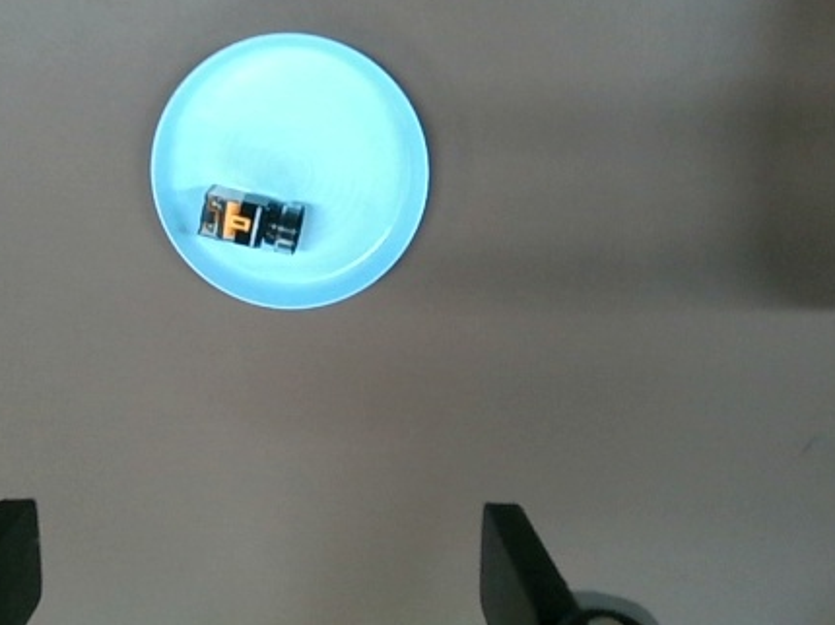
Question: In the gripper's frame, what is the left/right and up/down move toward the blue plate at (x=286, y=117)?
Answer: Left: 4 mm; up: 128 mm.

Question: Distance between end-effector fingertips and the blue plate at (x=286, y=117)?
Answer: Approximately 378 mm.

